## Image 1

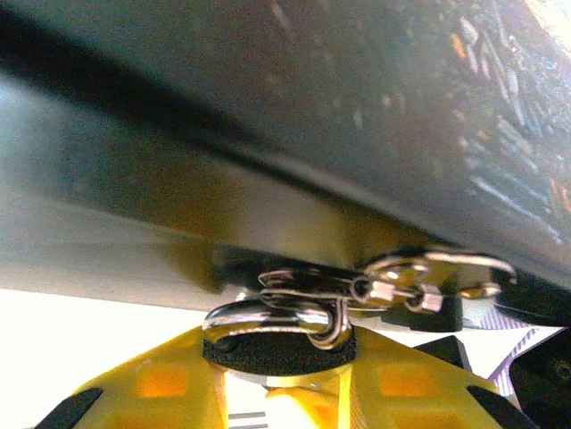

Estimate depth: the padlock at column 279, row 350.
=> About 7.7 cm.
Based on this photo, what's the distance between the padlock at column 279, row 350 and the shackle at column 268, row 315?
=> About 1.2 cm.
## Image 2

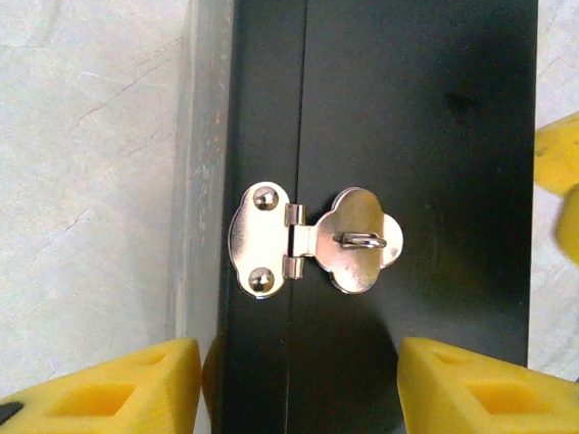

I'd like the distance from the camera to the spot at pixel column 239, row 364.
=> About 8.1 cm.
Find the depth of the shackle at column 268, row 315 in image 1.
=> About 7.0 cm.
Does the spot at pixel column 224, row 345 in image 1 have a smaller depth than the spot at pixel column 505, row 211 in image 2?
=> Yes.
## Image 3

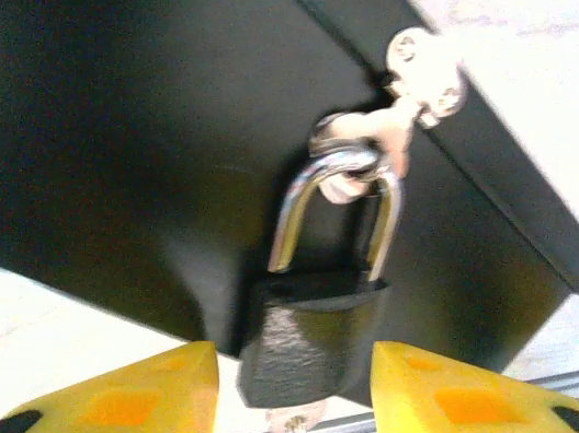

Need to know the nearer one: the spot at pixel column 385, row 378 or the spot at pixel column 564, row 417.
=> The spot at pixel column 564, row 417.
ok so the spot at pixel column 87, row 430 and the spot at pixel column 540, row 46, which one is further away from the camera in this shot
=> The spot at pixel column 540, row 46.
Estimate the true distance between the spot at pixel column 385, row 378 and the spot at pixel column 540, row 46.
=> About 35.1 cm.
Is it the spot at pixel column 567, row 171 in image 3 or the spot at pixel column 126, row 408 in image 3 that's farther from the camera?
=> The spot at pixel column 567, row 171 in image 3.
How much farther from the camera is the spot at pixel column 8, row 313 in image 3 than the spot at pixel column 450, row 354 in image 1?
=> 8.8 cm.
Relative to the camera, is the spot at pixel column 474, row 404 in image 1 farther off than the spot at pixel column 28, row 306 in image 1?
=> No.
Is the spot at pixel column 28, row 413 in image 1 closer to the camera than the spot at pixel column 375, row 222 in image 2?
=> No.
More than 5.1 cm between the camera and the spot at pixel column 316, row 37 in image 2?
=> Yes.
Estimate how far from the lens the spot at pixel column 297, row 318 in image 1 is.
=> About 7.0 cm.
